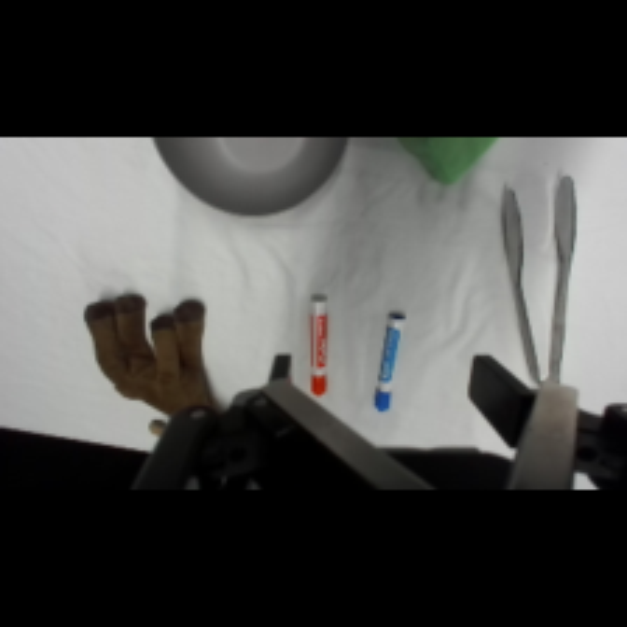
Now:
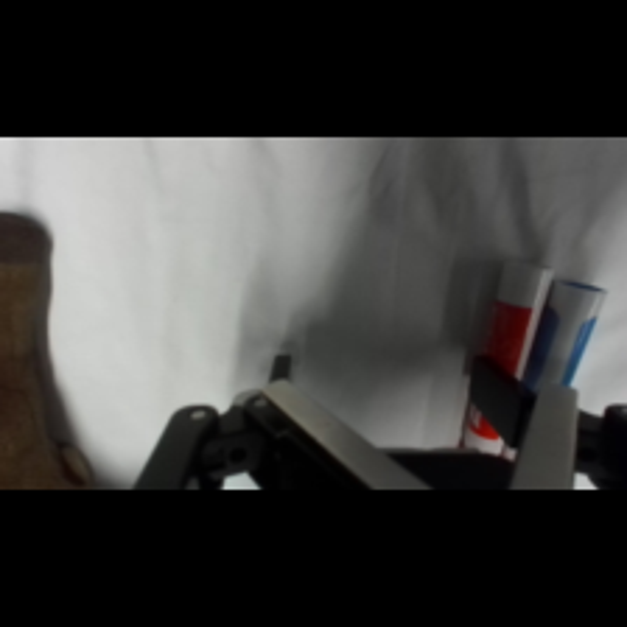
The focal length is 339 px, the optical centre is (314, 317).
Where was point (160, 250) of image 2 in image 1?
[249, 311]
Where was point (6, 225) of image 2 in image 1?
[192, 306]
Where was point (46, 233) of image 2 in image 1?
[203, 306]
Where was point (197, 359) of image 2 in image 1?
[264, 353]
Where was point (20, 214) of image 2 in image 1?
[194, 301]
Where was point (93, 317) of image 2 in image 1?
[221, 338]
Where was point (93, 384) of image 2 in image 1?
[220, 366]
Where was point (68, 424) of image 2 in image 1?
[208, 383]
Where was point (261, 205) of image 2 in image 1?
[288, 293]
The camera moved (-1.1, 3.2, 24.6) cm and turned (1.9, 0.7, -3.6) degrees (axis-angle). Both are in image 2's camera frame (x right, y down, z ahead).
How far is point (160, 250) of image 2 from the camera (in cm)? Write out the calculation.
In image 1: (249, 311)
Lens distortion: small
Without the rotation = (249, 311) rotated by (-1.9, -0.7, 3.6) degrees = (245, 318)
Disparity in x = 245 − 160 = 85 px
Pixels from centre = 245 − 314 = -69 px
Depth = (focal length × move right − pixels from centre × move ahead) / disparity = (339 × (-1.1) − (-69) × 24.6) / 85 = (-372.9 − (-1697.4)) / 85 = 1324.5 / 85 = 15.6 cm
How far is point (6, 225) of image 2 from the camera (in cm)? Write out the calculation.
In image 1: (192, 306)
Lens distortion: small
Without the rotation = (192, 306) rotated by (-1.9, -0.7, 3.6) degrees = (188, 309)
Disparity in x = 188 − 6 = 182 px
Pixels from centre = 188 − 314 = -126 px
Depth = (focal length × move right − pixels from centre × move ahead) / disparity = (339 × (-1.1) − (-126) × 24.6) / 182 = (-372.9 − (-3099.6)) / 182 = 2726.7 / 182 = 15.0 cm
